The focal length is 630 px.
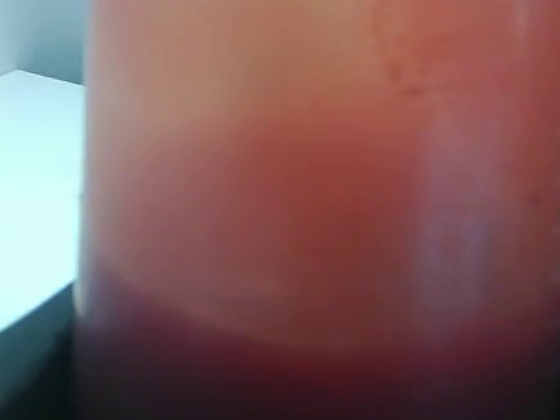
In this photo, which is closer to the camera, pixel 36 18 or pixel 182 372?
pixel 182 372

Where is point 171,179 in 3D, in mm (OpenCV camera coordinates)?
(-12, -3, 72)

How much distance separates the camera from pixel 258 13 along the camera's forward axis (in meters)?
0.066

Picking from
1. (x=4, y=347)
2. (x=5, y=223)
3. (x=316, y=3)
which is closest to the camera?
(x=316, y=3)

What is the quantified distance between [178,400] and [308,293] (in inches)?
0.82

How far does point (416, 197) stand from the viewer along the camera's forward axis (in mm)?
70

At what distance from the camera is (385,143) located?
0.222ft

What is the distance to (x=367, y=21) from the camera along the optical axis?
65mm

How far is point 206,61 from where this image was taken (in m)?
0.068

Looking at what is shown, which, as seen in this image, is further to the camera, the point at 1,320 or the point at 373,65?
the point at 1,320

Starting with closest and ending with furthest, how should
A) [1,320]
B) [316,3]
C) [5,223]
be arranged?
[316,3]
[1,320]
[5,223]

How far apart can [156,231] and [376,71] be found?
0.031m

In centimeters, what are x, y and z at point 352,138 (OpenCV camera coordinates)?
(0.8, -0.8, 6.7)

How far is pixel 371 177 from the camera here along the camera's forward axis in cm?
6.8

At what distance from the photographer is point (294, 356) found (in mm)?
73

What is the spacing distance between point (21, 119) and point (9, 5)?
140 millimetres

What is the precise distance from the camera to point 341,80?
66mm

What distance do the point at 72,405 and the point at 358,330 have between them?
1.76 inches

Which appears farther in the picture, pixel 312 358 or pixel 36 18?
pixel 36 18

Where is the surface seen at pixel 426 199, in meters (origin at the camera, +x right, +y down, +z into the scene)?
(0.016, -0.001, 0.070)

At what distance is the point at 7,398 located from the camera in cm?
7.6

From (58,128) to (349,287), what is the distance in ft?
1.848

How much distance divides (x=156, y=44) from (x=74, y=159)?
0.496 m
